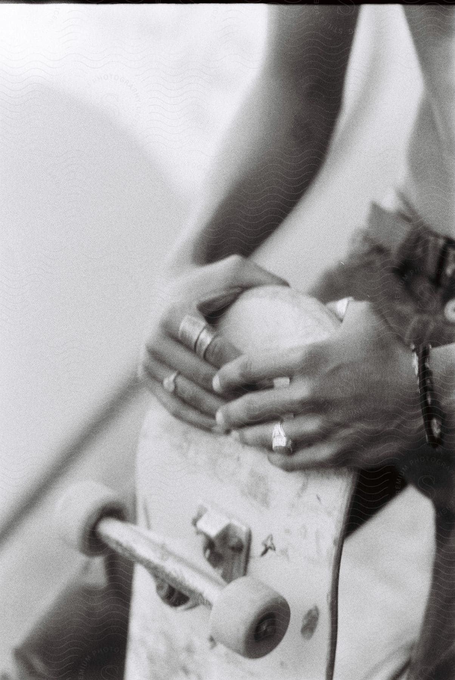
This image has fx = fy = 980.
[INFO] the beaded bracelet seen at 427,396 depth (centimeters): 67.5
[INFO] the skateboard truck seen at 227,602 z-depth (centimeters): 65.0
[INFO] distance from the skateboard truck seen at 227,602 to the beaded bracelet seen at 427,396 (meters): 0.194
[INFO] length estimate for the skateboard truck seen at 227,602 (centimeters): 18.1
